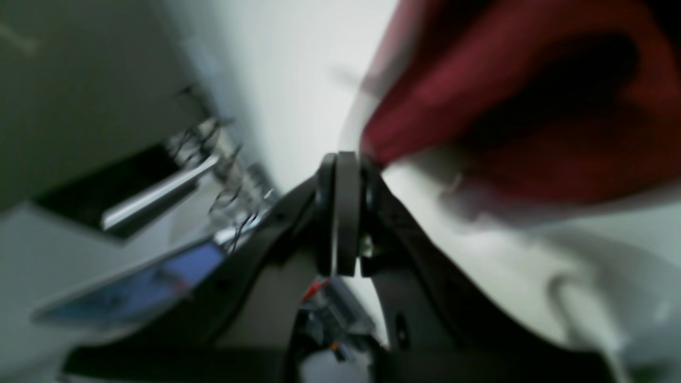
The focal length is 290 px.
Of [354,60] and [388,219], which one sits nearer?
[388,219]

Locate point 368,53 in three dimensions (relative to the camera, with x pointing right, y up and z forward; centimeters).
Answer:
(1.0, 6.4, 13.2)

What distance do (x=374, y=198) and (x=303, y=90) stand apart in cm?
15.6

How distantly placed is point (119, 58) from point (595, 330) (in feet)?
1.935

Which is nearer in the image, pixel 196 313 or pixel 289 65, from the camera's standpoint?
pixel 196 313

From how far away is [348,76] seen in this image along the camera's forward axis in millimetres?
157

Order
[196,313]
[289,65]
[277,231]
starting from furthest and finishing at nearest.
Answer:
[289,65] → [277,231] → [196,313]

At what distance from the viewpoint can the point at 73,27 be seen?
366 millimetres

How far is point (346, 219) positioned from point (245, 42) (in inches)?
9.64

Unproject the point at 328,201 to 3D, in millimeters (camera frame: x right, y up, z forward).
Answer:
(-6, -2, 92)

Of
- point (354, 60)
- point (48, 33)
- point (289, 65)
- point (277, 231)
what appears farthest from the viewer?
point (48, 33)

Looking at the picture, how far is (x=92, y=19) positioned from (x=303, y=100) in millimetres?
367

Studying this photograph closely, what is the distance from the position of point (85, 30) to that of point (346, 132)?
425mm

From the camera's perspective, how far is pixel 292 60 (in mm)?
208

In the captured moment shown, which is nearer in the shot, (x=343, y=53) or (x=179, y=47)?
(x=343, y=53)

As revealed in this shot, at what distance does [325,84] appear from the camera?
186 mm

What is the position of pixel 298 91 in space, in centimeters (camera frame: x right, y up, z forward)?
(-3.8, 8.2, 23.0)

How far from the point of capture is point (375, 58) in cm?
12.9

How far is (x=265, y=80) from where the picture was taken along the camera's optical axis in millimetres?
277

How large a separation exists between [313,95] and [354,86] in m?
0.060

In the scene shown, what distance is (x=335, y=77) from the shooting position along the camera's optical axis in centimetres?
16.9

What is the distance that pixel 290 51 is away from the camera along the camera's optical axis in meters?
0.202

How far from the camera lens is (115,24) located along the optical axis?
39.2 cm
